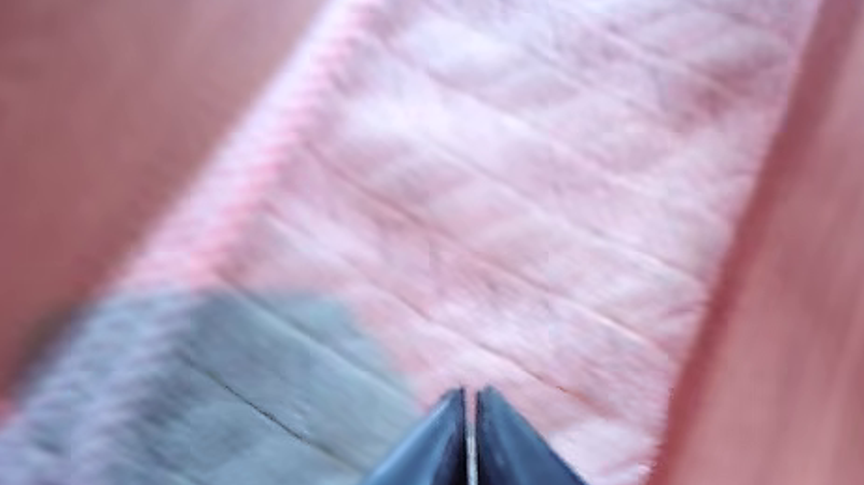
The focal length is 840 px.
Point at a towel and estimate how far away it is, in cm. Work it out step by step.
Pixel: (489, 180)
Opposite edges: (250, 114), (657, 439)
Span in the image = sqrt((657 - 250)^2 + (439 - 114)^2) = 521 px
Physical span ≈ 14.5 cm
Depth = focal length * physical span / span in the image = 840 * 14.5 / 521 = 23.4 cm
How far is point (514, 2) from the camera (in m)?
0.268
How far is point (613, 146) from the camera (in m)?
0.250
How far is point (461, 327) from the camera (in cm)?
22.5
